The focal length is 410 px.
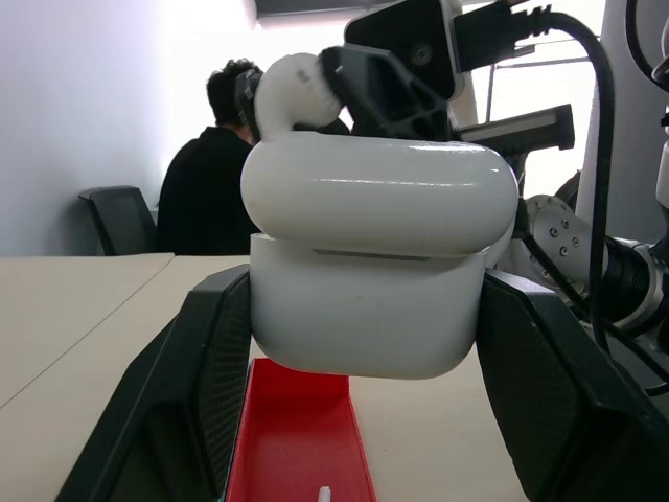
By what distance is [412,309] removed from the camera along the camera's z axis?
0.272 feet

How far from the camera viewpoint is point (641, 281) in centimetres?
26.2

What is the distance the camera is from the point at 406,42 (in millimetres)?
168

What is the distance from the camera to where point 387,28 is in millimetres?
169

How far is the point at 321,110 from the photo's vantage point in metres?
0.096

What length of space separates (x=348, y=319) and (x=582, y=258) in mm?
216

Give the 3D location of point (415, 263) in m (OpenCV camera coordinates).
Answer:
(0.016, 0.002, 0.083)

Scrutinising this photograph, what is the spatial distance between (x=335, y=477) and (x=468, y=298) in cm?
22.3

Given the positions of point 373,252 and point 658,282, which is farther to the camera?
point 658,282

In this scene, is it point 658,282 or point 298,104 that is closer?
point 298,104

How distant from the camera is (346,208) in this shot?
75mm

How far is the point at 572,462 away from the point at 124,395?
0.068 meters

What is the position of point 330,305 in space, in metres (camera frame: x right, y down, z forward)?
(-0.001, 0.011, 0.085)

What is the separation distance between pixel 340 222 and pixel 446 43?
124 millimetres

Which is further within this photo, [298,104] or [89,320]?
[89,320]

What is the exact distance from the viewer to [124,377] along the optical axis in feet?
0.209

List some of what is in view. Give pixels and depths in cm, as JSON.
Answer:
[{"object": "white case", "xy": [371, 267], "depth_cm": 8.4}]

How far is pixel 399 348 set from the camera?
0.277 ft
